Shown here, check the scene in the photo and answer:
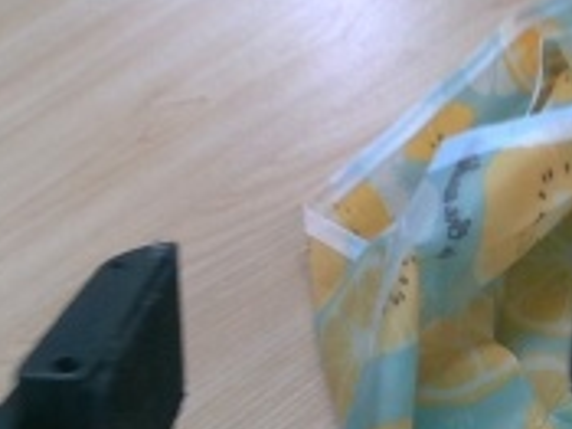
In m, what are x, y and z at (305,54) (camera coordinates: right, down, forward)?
(0.008, -0.066, 0.300)

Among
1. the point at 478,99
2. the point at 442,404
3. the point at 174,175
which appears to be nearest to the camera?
the point at 442,404

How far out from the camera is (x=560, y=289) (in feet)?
0.65

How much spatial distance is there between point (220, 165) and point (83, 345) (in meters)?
0.20

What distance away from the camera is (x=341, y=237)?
232 millimetres

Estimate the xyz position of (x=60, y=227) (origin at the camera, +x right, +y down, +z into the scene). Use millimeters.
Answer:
(-84, 5, 267)

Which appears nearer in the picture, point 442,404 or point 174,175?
point 442,404

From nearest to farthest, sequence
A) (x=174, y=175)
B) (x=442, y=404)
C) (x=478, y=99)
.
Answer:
(x=442, y=404) < (x=478, y=99) < (x=174, y=175)

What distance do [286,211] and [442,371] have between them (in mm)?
85

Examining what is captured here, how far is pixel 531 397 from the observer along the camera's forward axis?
18.3cm

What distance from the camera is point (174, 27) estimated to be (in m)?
0.33

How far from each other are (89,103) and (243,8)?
3.22 inches

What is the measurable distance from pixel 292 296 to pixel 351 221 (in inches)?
1.25

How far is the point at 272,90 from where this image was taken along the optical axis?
0.953 feet

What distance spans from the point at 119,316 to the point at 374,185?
0.16 meters

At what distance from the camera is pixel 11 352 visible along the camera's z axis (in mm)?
237

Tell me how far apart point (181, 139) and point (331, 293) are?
0.331 feet

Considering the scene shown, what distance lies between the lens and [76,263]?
0.834 ft

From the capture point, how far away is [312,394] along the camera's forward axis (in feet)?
0.67

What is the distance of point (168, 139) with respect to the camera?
11.21 inches

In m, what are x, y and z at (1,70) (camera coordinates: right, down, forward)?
(-0.132, -0.066, 0.337)

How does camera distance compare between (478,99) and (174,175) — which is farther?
(174,175)
